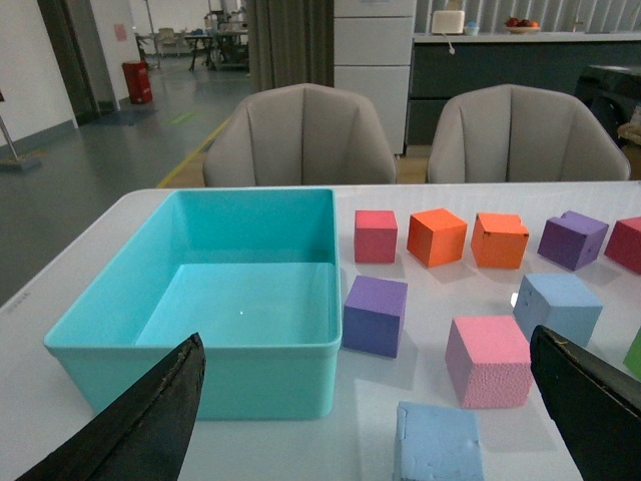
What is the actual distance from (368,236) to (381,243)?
0.070 feet

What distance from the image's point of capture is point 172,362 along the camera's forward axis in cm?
8.6

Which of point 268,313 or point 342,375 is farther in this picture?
point 268,313

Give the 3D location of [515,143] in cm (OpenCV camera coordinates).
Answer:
(51.0, -26.8, 104.1)

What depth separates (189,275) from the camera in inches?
22.88

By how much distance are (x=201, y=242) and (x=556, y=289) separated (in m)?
0.48

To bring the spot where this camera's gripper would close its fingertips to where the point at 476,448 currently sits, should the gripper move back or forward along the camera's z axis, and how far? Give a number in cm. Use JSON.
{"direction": "forward", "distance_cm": 17.1}

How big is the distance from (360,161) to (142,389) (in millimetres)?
985

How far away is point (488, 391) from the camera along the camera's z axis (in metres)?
0.36

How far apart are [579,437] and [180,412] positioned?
3.34 inches

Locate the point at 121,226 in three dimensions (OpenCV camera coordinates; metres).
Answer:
(-0.364, -0.035, 0.728)

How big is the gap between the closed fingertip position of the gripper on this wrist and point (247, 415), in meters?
0.30

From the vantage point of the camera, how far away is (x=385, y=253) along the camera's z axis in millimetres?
590

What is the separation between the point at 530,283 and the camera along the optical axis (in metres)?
0.44

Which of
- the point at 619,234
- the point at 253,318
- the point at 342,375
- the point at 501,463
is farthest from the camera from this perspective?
the point at 619,234

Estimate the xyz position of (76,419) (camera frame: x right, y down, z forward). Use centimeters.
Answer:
(-23.1, 16.4, 37.6)

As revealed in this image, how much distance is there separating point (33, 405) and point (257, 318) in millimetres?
241

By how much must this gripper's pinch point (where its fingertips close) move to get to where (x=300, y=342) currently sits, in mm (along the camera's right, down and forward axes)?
(-31, 88, 355)

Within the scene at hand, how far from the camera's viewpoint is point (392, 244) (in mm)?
582

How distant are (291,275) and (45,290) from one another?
0.35 meters

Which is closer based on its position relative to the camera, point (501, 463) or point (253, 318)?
point (501, 463)

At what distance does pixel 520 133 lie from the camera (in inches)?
40.67

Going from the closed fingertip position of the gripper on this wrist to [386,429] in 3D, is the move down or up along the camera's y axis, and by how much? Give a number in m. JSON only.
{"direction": "down", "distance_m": 0.143}

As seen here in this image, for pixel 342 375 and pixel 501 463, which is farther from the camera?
pixel 342 375

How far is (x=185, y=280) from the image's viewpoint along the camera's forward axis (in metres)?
0.57

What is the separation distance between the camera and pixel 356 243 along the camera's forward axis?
1.929 feet

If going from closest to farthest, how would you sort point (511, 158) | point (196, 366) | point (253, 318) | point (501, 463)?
point (196, 366) → point (501, 463) → point (253, 318) → point (511, 158)
